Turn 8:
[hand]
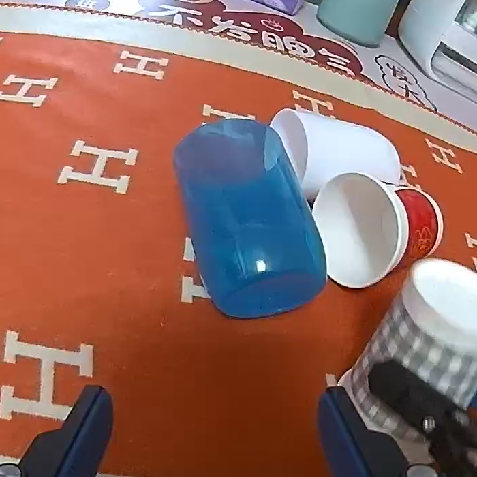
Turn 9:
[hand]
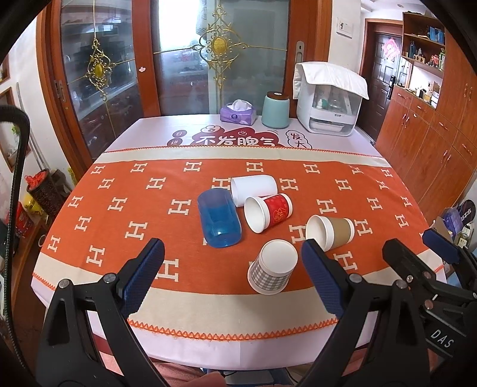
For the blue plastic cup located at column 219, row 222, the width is 6.9cm.
